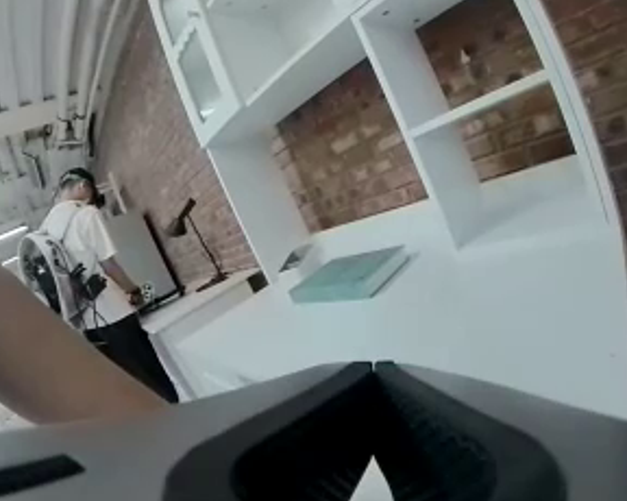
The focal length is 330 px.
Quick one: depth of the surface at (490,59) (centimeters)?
Close to 61.8 cm.
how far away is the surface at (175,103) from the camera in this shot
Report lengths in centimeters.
The surface at (175,103) sits about 176.7 cm away.
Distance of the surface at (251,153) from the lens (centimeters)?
Close to 115.1 cm.
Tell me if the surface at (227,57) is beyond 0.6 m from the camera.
Yes
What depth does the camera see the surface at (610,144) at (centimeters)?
51.7 cm, roughly.
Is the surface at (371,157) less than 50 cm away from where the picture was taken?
No
